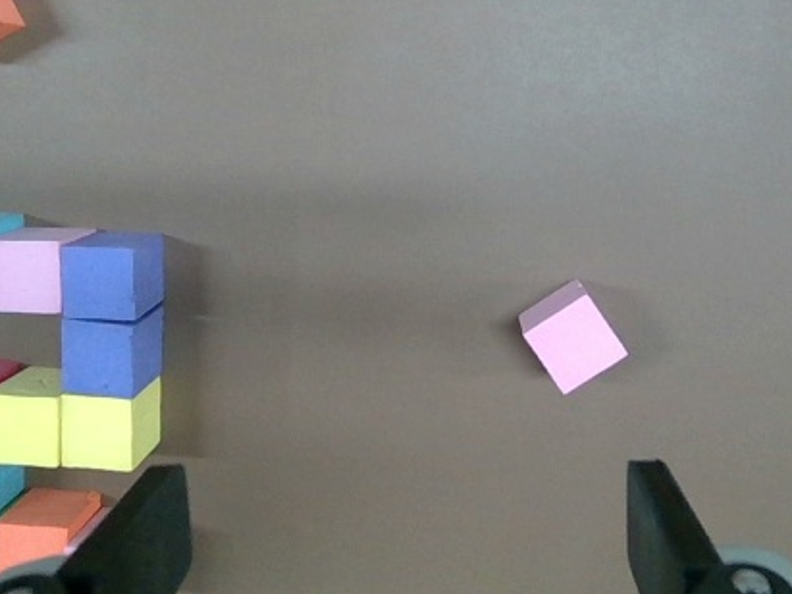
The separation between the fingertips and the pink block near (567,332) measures 42.7 cm.
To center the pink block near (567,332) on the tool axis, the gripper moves 9.9 cm right and 9.0 cm down.
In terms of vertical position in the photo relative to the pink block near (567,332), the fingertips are further down.
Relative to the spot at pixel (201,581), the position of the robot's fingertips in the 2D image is higher.
